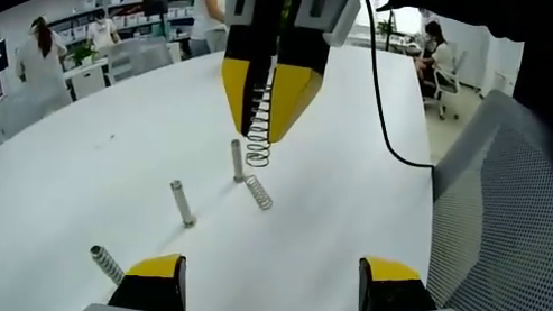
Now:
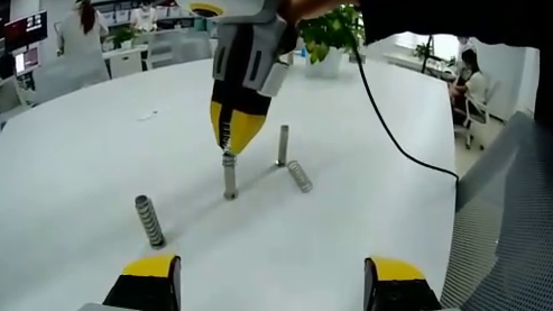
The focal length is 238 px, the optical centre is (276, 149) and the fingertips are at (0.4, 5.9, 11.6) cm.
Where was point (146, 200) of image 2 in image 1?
[100, 250]
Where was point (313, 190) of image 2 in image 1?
[274, 205]
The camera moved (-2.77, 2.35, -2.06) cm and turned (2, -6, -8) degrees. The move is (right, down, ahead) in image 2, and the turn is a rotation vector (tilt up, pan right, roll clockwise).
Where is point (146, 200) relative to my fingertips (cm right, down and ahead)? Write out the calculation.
Match in image 1: (100, 250)
Lens distortion: too large to triangulate
Depth by eye ≈ 17.0 cm
Right of the camera ≈ -10.6 cm
Down from the camera ≈ 4.1 cm
Offset = (right, down, depth) - fingertips = (-10.6, 4.1, 17.0) - (0.4, 5.9, 11.6) = (-11.0, -1.8, 5.4) cm
Between the fingers? no
